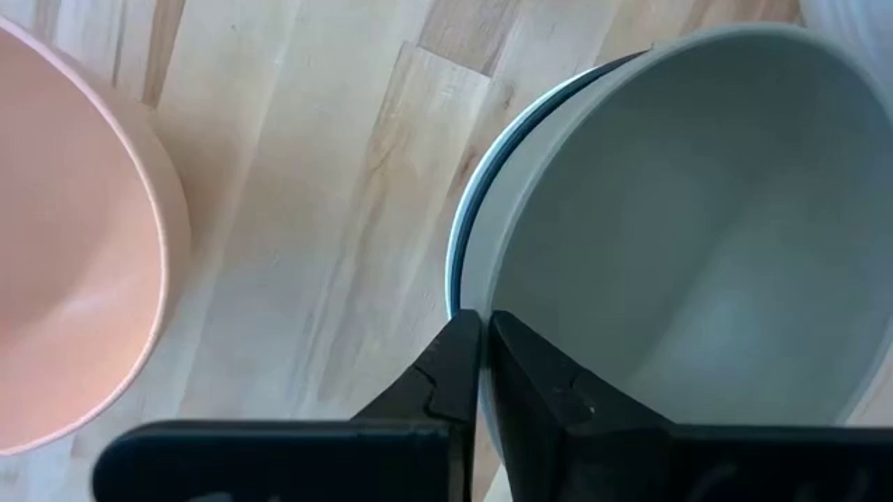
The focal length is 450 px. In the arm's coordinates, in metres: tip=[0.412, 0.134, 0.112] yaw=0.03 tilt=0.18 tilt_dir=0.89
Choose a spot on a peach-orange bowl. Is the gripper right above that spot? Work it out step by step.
Peach-orange bowl: at (94, 222)
Going straight down, the gripper lands at: (441, 241)
Gap right in the picture ≈ -0.162 m
Gap up in the picture ≈ 0.014 m
Picture right, in the arm's axes = (cos(yaw), sin(yaw)) = (cos(0.03), sin(0.03)) = (1.000, 0.030)
Picture up, in the arm's axes = (-sin(yaw), cos(yaw)) = (-0.030, 1.000)
Move = gap right × picture right + gap up × picture up = -0.162 × (1.000, 0.030) + 0.014 × (-0.030, 1.000) = (-0.162, 0.009) m
Target = tip + move = (0.412, 0.134) + (-0.162, 0.009) = (0.250, 0.143) m
Distance to move = √((-0.162)² + 0.009²) = 0.162 m
Lined up (within 0.02 m)? 0.162 ≥ 0.02, so no
